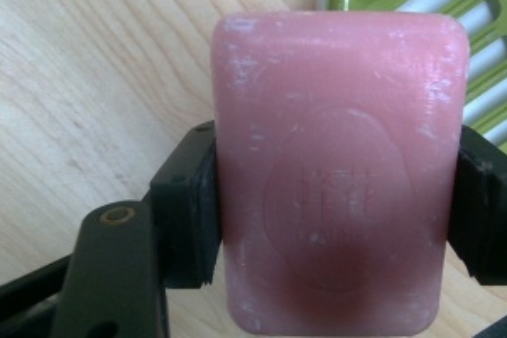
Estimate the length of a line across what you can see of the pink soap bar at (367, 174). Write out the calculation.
Physical span ≈ 5.1 cm
Edge pixels: (218, 174), (453, 174)
Span in pixels = 453 − 218 = 235 px
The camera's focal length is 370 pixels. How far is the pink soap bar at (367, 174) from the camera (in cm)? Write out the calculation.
Depth = focal length × physical span / span in pixels = 370 × 5.1 / 235 = 8.0 cm
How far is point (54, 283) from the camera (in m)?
0.065
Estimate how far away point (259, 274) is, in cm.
8.4
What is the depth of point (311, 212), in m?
0.079
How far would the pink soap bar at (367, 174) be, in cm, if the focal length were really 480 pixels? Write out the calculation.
Depth = focal length × physical span / span in pixels = 480 × 5.1 / 235 = 10.4 cm
